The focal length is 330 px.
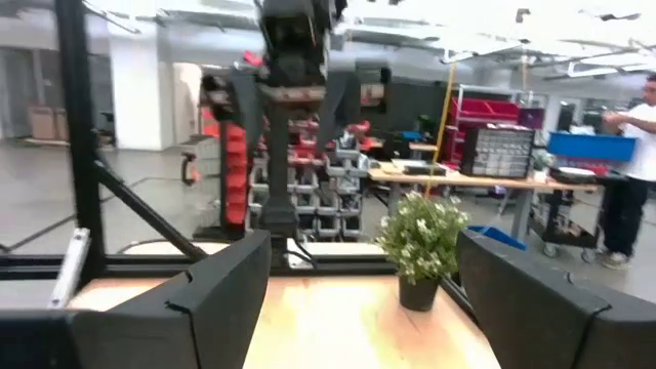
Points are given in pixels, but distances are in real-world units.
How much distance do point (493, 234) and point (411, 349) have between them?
272.4 cm

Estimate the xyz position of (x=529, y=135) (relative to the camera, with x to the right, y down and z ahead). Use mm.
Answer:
(1517, -386, 2499)

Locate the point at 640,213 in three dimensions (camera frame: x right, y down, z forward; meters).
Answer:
(2.496, 0.218, 2.638)

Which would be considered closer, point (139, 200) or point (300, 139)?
point (139, 200)

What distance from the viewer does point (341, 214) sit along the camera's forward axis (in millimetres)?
2343

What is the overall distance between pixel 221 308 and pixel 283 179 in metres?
0.619

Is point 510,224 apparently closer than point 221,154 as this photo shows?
No

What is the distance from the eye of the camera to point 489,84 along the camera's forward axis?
496.4 centimetres

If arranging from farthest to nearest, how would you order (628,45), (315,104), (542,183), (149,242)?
(628,45), (542,183), (149,242), (315,104)

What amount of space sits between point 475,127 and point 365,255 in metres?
2.072

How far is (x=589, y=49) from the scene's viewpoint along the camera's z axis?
4.717 m

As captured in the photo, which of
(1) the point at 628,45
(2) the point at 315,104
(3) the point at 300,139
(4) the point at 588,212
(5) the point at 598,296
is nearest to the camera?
(5) the point at 598,296

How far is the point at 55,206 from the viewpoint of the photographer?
10.683 feet

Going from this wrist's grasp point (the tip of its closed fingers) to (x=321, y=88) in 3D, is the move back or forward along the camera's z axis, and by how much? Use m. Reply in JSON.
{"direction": "forward", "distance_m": 0.214}

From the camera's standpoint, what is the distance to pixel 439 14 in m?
4.483

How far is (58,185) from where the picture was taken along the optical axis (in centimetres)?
382.1

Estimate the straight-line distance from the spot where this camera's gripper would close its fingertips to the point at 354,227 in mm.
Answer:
2314

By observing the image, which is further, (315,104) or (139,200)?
(139,200)

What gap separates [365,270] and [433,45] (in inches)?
193.70

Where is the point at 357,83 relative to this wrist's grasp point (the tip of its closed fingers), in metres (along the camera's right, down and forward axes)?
(0.014, -0.112, 0.191)

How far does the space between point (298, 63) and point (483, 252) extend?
27.4 cm

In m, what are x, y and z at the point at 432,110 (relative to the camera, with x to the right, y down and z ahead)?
(1.426, -1.064, 4.608)

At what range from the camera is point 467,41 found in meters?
4.741

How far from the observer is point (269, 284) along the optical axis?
2.225 ft

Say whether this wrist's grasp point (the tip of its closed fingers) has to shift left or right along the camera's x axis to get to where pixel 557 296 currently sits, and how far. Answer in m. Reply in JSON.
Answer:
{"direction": "right", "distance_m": 0.034}

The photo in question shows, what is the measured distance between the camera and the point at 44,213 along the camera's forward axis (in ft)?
10.074

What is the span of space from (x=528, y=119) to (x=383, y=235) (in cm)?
416.1
